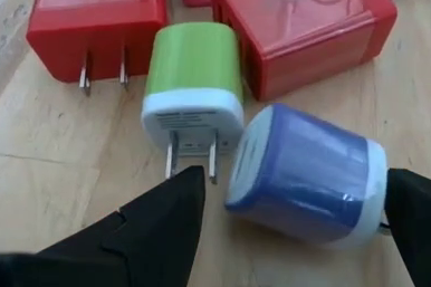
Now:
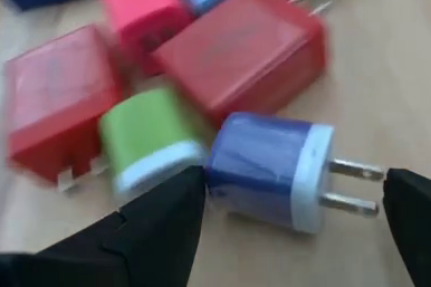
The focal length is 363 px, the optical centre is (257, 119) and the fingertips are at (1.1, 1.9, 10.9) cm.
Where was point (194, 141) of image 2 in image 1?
[237, 96]
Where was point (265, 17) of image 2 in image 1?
out of view
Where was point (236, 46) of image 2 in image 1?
[301, 1]
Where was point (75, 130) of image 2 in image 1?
[103, 30]
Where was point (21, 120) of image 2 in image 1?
[47, 0]
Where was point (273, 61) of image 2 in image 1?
[336, 28]
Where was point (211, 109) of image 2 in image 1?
[261, 56]
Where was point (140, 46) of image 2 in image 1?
out of view
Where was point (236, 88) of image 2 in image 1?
[293, 42]
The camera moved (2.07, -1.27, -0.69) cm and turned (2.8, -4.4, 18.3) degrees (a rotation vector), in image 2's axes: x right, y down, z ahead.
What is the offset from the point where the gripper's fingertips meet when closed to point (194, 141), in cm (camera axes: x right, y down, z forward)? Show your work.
In image 1: (237, 96)
Lens distortion: small
Corrected for the turn = (237, 96) rotated by (-2.8, 4.4, -18.3) degrees = (261, 117)
Shift in x = 261 − 194 = 67 px
Pixels from centre = 261 − 257 = 4 px
Depth = (focal length × move right − pixels from centre × move ahead) / shift = (363 × 2.07 − 4 × (-0.69)) / 67 = (751.41 − (-2.76)) / 67 = 754.17 / 67 = 11.3 cm
Right of the camera = (x − centre x) × depth / focal length = (194 − 257) × 11.3 / 363 = -2.0 cm
Down from the camera = (y − centre y) × depth / focal length = (141 − 119) × 11.3 / 363 = 0.7 cm
From the fingertips = (right, down, depth) − fingertips = (-2.0, 0.7, 11.3) − (1.1, 1.9, 10.9) = (-3.1, -1.2, 0.4) cm
Would closing now pinch that exact spot? maybe
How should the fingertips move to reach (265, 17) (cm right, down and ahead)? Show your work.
In image 1: out of view, so can't triangulate
Depth ≈ 14.3 cm
Right of the camera = (x − centre x) × depth / focal length = (265 − 257) × 14.3 / 363 = 0.3 cm
Down from the camera = (y − centre y) × depth / focal length = (17 − 119) × 14.3 / 363 = -4.0 cm
From the fingertips = (right, down, depth) − fingertips = (0.3, -4.0, 14.3) − (1.1, 1.9, 10.9) = (-0.8, -5.9, 3.4) cm
Would closing now pinch that exact spot? no
